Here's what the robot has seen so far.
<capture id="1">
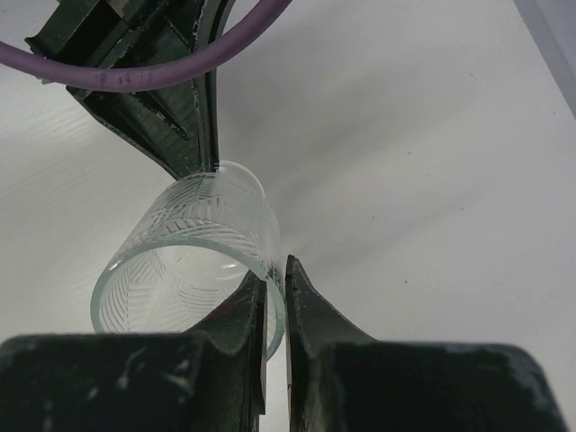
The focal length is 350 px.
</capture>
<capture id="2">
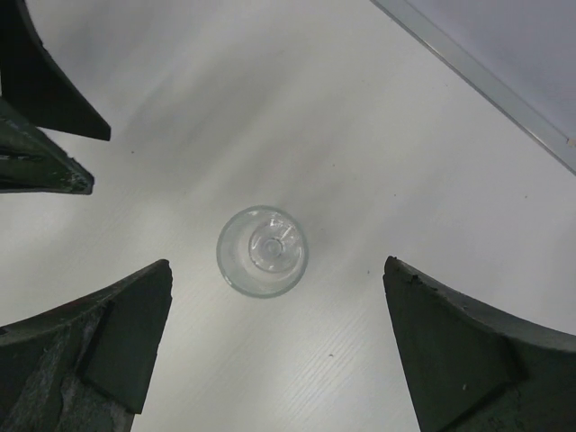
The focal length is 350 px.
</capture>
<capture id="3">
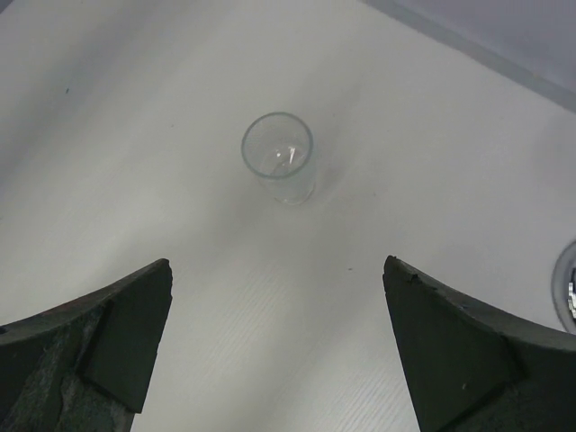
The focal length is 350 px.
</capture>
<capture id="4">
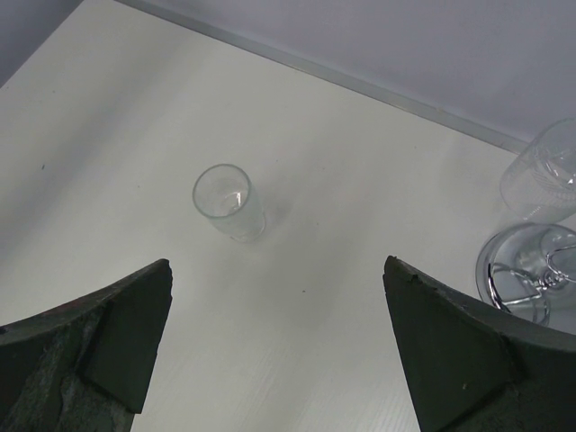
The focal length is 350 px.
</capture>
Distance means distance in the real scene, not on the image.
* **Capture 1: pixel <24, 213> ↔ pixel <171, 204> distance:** 21.8 cm.
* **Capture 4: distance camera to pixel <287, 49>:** 60.0 cm.
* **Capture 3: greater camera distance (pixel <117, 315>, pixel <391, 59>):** Pixel <391, 59>.
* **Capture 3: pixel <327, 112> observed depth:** 45.1 cm.
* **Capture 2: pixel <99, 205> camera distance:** 37.8 cm.
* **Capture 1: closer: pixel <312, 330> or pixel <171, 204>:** Pixel <312, 330>.
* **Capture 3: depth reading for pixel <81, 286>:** 43.9 cm.
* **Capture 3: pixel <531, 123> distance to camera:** 41.5 cm.
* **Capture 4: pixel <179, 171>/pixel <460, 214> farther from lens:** Pixel <179, 171>.
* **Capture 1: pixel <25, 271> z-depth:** 29.2 cm.
